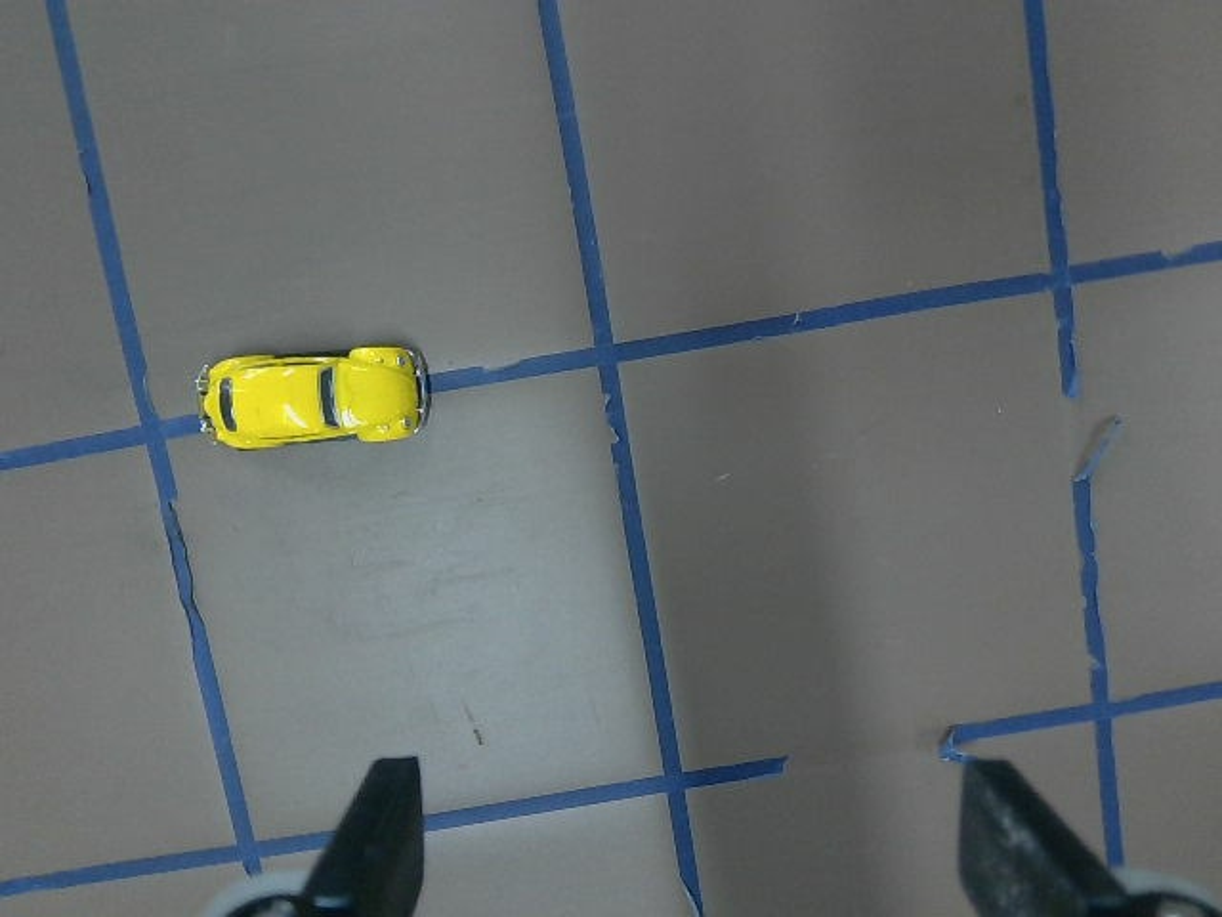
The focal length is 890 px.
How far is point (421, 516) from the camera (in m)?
0.48
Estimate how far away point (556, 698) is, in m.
0.49
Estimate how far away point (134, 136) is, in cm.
44.8
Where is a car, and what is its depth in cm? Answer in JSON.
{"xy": [260, 402], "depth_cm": 42.9}
